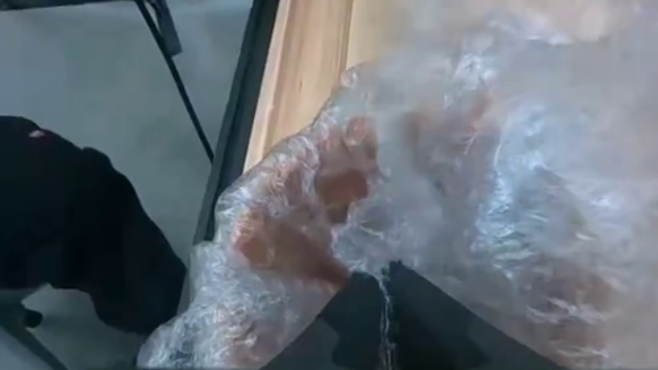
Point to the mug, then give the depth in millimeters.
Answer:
[298,223], 132 millimeters

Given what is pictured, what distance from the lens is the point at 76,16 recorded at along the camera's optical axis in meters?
1.50

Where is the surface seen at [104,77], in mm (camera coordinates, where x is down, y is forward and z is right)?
(-332, 1335, -692)

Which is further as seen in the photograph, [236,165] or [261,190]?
[236,165]

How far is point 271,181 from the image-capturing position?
13.0 cm

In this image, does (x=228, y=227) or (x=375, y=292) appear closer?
(x=375, y=292)

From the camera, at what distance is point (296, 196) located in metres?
0.13

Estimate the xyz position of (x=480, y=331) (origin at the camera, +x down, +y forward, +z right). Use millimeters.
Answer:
(23, 67, 24)

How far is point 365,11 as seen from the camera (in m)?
0.26

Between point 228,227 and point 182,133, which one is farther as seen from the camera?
point 182,133

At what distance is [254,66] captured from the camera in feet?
0.86

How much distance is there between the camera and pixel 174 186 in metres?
1.10

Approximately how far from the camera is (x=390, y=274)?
0.10m

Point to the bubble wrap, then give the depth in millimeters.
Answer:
(494,229), 135 millimeters

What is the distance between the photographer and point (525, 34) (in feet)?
0.73

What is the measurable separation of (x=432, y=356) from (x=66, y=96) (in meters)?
1.54

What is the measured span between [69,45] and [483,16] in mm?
1571

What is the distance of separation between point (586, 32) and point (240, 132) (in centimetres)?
19.0

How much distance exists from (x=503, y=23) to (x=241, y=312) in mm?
206
